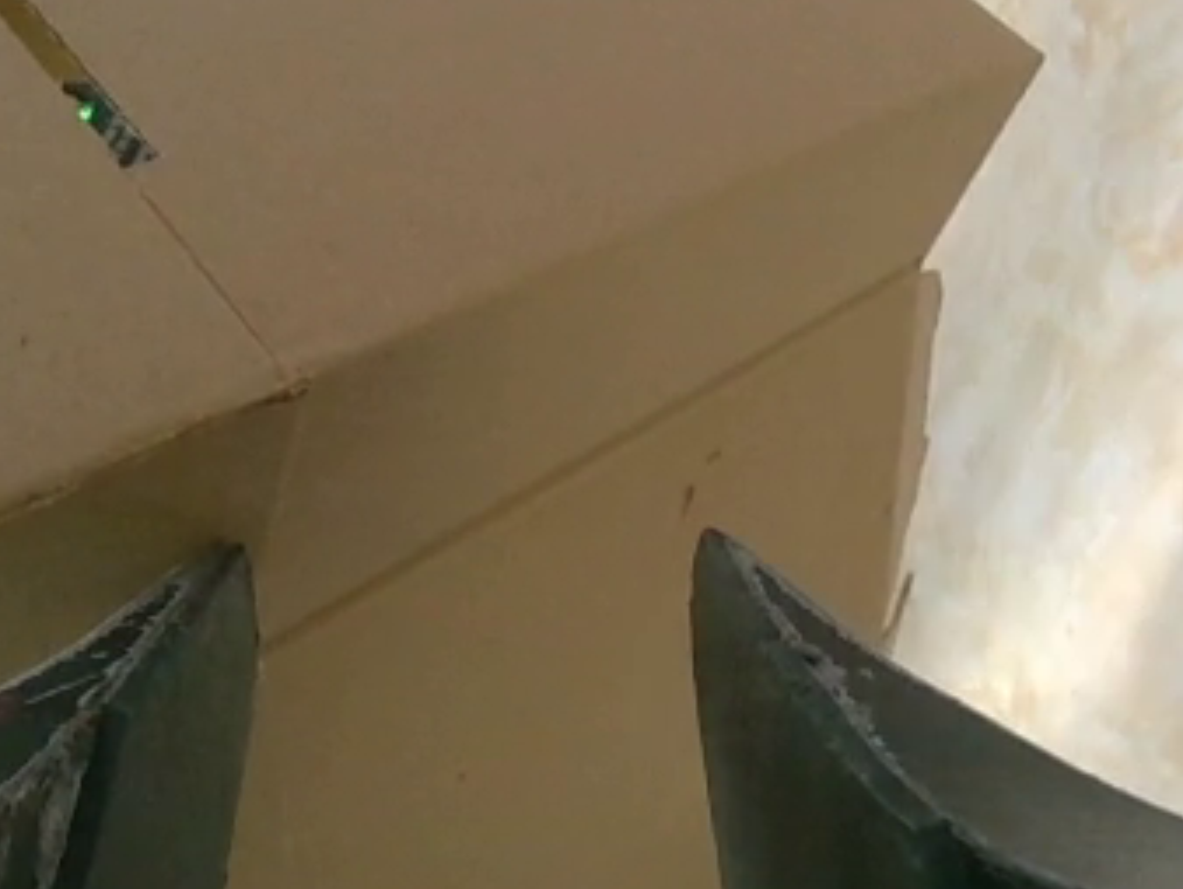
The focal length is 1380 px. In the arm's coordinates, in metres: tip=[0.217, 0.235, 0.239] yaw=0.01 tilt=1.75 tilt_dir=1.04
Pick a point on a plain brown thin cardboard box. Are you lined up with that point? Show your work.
Plain brown thin cardboard box: pixel (568, 138)
Spot straight below the gripper: right of the picture
Error right in the picture ≈ 0.042 m, after correcting for the viewing angle (in raw pixels, the point is left of the landing spot)
Error up in the picture ≈ 0.036 m
Picture right, in the arm's axes = (cos(yaw), sin(yaw)) = (cos(0.01), sin(0.01)) = (1.000, 0.010)
Picture up, in the arm's axes = (-sin(yaw), cos(yaw)) = (-0.010, 1.000)
Move = error right · picture right + error up · picture up = 0.042 · (1.000, 0.010) + 0.036 · (-0.010, 1.000) = (0.042, 0.036) m
Goal = tip + move = (0.217, 0.235) + (0.042, 0.036) = (0.259, 0.271) m
Length of the move = √(0.042² + 0.036²) = 0.055 m
Lined up (within 0.02 m)? 0.055 ≥ 0.02, so no
